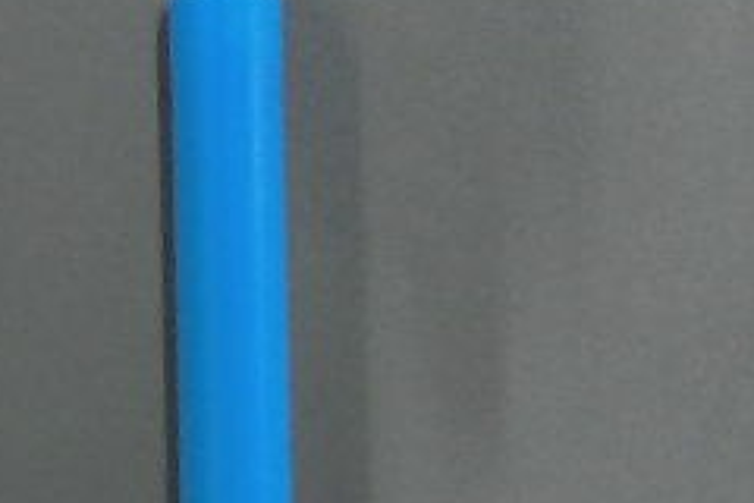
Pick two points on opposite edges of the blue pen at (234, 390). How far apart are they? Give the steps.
Physical size ~ 1.5 cm
Opposite edges: (180, 392), (286, 390)
Apparent size = sqrt((286 - 180)**2 + (392 - 390)**2) = 106 px
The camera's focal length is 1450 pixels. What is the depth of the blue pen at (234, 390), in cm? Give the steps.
Depth = focal length * physical size / apparent size = 1450 * 1.5 / 106 = 20.5 cm
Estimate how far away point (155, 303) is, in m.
0.21
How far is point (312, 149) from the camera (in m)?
0.21
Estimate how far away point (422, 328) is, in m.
0.21
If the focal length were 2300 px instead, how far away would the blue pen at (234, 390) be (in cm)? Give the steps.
Depth = focal length * physical size / apparent size = 2300 * 1.5 / 106 = 32.5 cm
